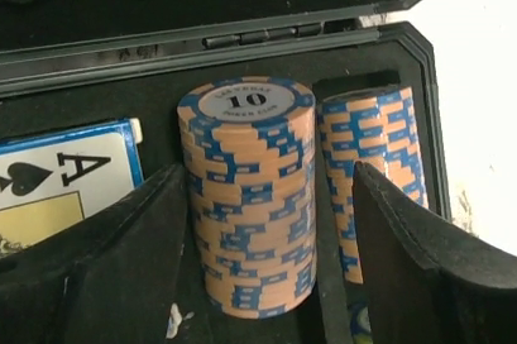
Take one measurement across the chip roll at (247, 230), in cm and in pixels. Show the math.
Real size ≈ 7.6 cm
Endpoints: (246, 77), (248, 318)
Apparent size = √((248 − 246)² + (318 − 77)²) = 241 px
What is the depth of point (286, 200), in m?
0.145
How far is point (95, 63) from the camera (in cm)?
14.4
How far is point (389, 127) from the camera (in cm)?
17.2
